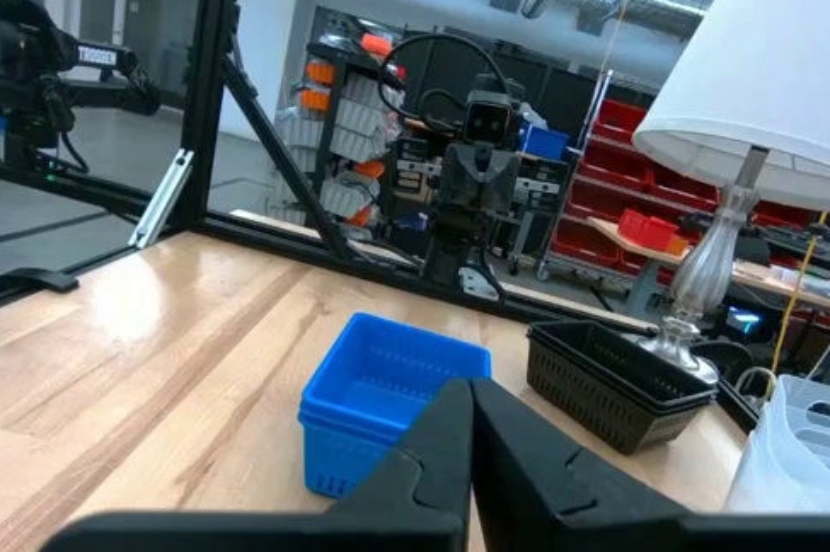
**Question:** Is the black basket at 617,387 narrow enough to fit in the gripper, which opens to 13 inches?
**Answer:** yes

**Question:** one word, left or right: which side of the black basket at 617,387 is the blue basket at 389,363 on in the picture?
**Answer:** left

